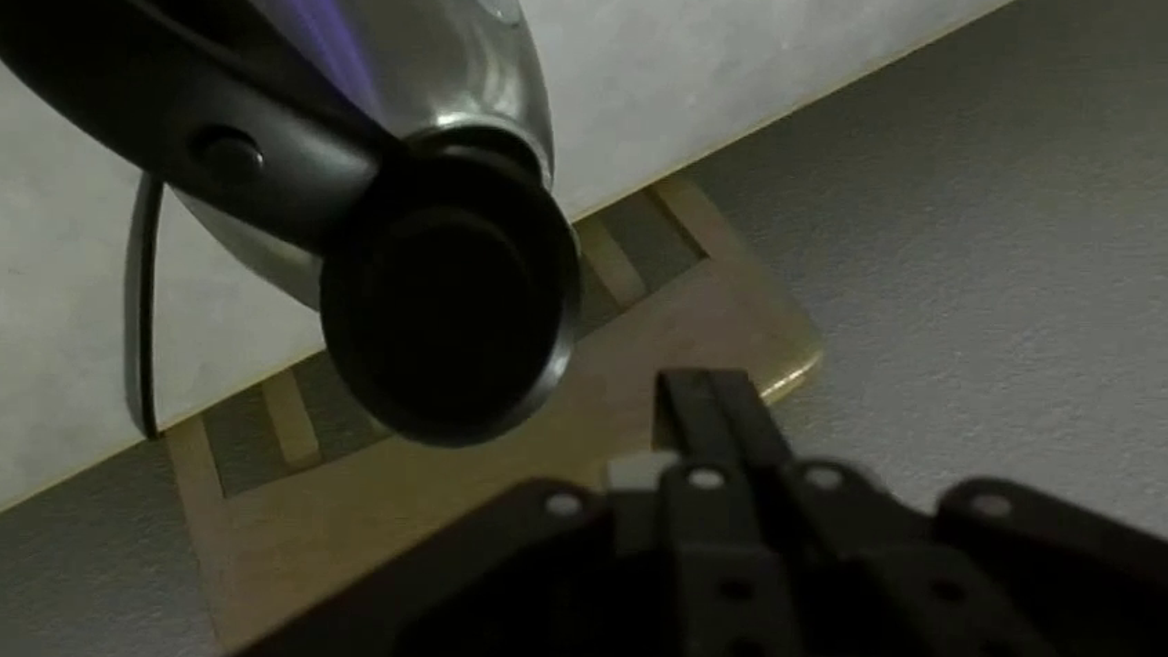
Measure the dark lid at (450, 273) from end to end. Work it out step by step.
Physical span ≈ 8.3 cm
Endpoints: (450, 152), (450, 445)
Span in the image = 445 - 152 = 293 px
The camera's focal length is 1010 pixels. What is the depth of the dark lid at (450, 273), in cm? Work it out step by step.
Depth = focal length × physical span / span in the image = 1010 × 8.3 / 293 = 28.6 cm
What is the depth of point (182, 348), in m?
0.609
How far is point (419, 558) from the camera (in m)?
0.110
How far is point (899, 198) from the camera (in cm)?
76.8
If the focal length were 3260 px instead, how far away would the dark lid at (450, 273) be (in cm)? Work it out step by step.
Depth = focal length × physical span / span in the image = 3260 × 8.3 / 293 = 92.3 cm
